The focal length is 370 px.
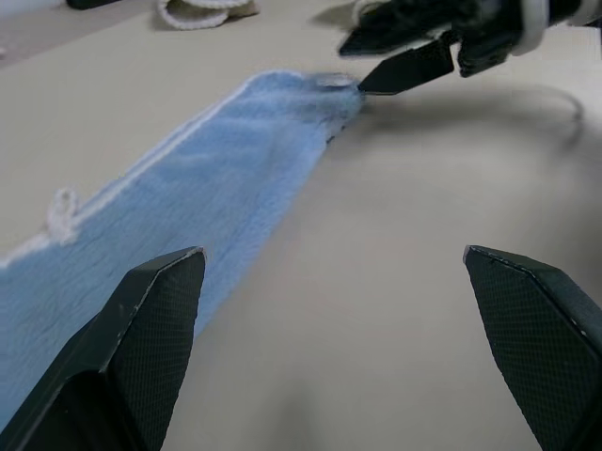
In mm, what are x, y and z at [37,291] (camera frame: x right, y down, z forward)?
(-127, 31, 176)

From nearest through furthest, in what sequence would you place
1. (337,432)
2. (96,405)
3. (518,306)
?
(96,405), (518,306), (337,432)

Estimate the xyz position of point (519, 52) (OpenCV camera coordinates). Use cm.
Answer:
(14.3, -11.5, 24.0)

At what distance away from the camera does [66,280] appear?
18.1cm

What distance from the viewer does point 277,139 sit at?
10.22 inches

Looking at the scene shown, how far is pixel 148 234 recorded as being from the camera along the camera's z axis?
202 mm

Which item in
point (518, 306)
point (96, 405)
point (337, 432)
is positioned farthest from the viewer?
point (337, 432)

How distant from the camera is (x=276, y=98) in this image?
0.983 feet

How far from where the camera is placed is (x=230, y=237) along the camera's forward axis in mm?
200

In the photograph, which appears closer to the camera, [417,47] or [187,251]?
[187,251]

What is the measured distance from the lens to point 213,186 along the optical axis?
0.228 meters

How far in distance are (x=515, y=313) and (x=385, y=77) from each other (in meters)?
0.239

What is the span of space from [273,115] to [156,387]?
9.56 inches

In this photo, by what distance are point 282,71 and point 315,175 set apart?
0.137m

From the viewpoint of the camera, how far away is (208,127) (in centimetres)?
27.5

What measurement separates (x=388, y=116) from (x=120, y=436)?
27.4 centimetres

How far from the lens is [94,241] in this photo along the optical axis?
0.199 m

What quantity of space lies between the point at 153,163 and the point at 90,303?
4.41 inches

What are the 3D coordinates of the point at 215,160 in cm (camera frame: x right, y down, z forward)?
(-5.6, -4.4, 24.5)

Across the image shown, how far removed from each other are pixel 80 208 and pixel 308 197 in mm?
137

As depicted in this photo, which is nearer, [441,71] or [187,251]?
[187,251]

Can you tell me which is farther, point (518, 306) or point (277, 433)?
point (277, 433)

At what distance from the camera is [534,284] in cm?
7.2
